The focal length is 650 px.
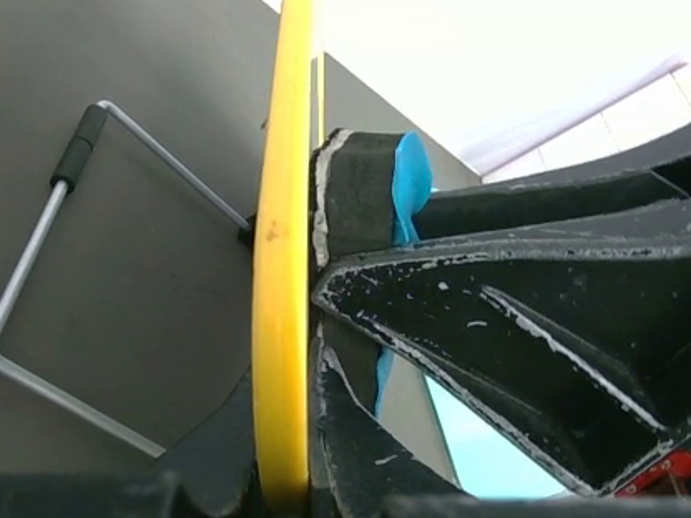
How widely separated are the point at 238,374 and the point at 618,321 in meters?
0.199

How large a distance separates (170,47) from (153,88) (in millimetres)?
46

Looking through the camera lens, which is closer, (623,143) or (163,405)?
(163,405)

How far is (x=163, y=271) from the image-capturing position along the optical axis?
0.293m

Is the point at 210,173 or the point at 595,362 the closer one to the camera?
the point at 595,362

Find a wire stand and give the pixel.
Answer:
[25, 266]

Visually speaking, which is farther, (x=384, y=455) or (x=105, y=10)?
(x=105, y=10)

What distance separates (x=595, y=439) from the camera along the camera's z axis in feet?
0.500

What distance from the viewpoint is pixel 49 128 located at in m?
0.273

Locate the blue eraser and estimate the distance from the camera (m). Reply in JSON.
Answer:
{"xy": [411, 188], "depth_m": 0.153}

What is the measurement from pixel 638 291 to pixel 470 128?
0.650 m

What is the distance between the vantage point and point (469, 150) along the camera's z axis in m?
0.800

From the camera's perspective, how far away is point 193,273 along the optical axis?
30.9cm

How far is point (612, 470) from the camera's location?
148 millimetres

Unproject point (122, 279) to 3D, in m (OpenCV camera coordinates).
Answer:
(-0.096, 0.009, 0.270)

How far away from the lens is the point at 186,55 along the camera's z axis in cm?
39.5

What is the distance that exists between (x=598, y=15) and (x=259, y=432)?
2.204 ft

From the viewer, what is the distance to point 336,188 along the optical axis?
14.1 centimetres

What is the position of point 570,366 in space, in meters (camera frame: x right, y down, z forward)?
(0.049, 0.024, 0.147)
